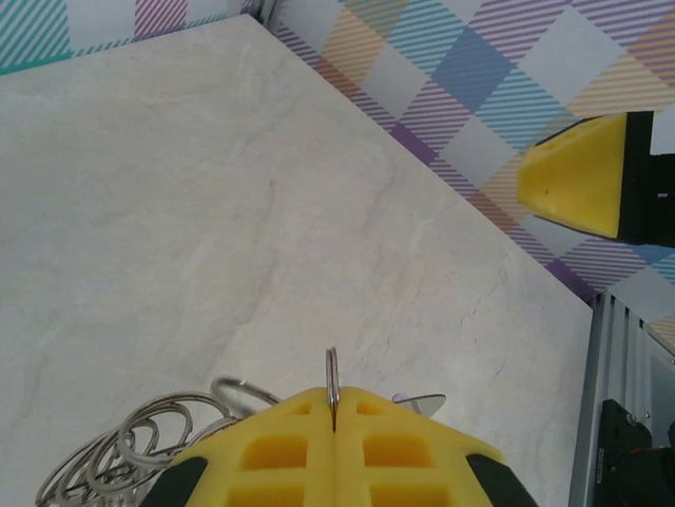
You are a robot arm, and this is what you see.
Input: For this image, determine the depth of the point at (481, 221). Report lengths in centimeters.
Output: Roughly 62.1 centimeters.
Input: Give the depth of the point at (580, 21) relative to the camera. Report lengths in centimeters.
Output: I'd estimate 50.6 centimeters.
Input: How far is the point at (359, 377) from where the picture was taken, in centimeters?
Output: 39.2 centimeters or so.
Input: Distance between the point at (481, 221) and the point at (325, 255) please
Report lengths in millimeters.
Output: approx 290 millimeters
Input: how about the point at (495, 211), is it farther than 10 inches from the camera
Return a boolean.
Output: true
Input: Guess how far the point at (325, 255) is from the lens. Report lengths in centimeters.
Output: Depth: 45.5 centimeters.
